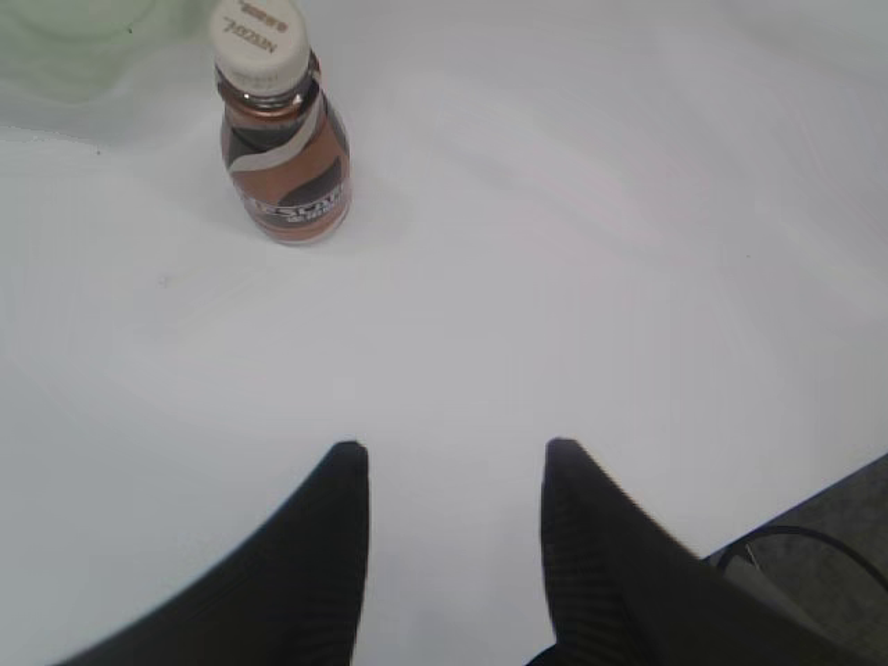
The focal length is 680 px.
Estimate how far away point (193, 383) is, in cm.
36.3
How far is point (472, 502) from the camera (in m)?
0.370
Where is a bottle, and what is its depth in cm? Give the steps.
Position in the image: (285, 142)
Endpoints: (222, 126), (335, 114)
Size in the image = sqrt((335 - 222)**2 + (126 - 114)**2) = 114 px
True size ~ 4.7 cm
Depth = focal length * true size / size in the image = 680 * 4.7 / 114 = 28.0 cm
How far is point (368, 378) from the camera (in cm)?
37.5
